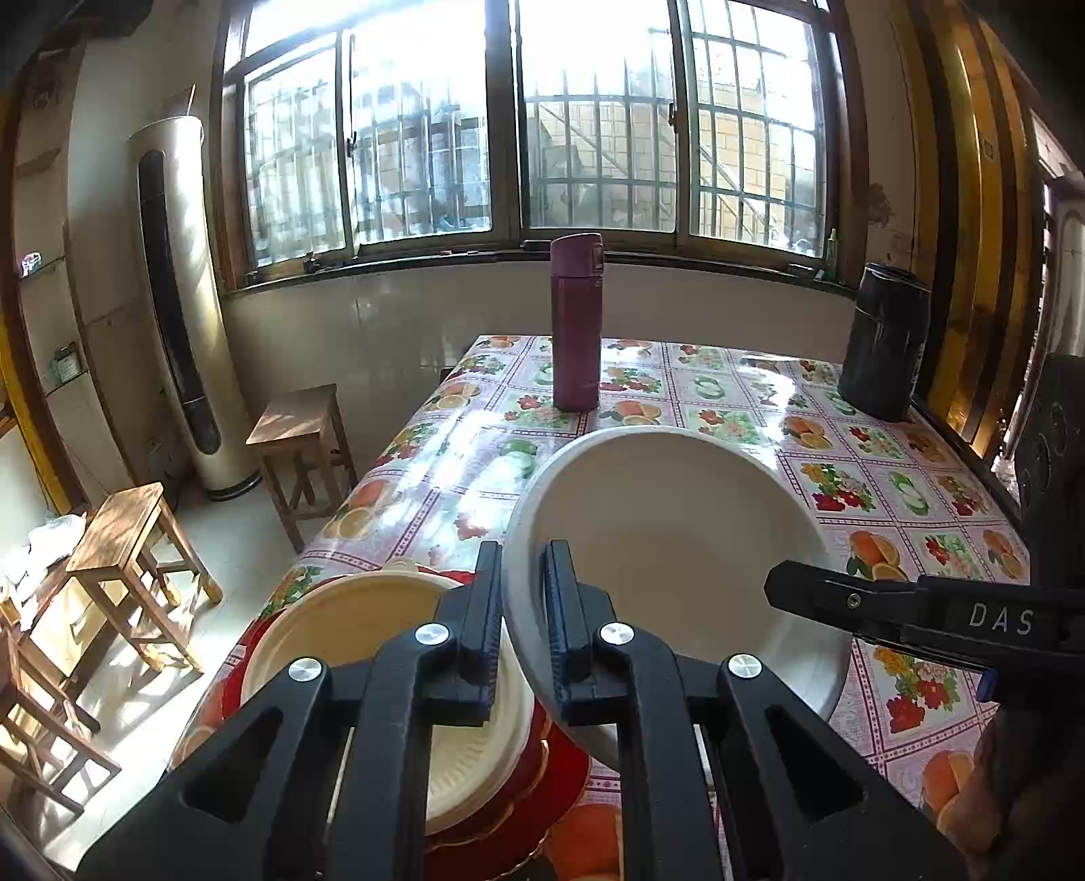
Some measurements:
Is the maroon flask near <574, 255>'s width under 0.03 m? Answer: no
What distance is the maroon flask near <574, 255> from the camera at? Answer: ~0.432 m
